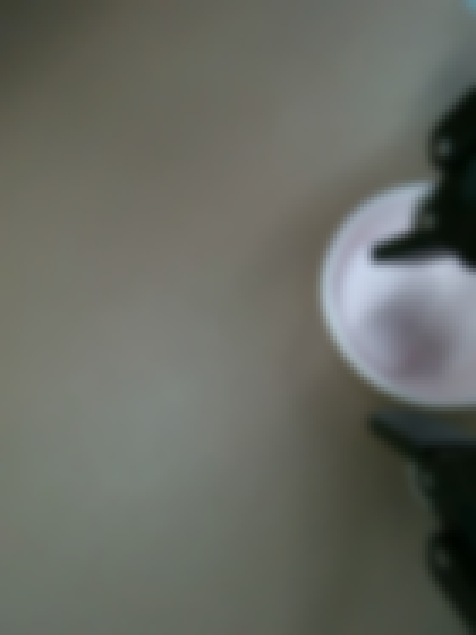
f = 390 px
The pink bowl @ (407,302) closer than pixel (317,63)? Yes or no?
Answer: yes
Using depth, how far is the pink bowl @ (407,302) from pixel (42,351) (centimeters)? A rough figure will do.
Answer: 23
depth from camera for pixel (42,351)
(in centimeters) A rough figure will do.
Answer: 24
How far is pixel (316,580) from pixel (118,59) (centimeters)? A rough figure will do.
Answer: 37
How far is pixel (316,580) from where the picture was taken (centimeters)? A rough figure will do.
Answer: 21
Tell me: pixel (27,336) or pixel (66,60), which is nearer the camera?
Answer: pixel (27,336)
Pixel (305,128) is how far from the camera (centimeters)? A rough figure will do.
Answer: 27
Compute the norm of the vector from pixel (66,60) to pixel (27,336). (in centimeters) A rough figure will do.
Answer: 21
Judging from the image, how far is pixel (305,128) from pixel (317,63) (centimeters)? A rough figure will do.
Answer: 6
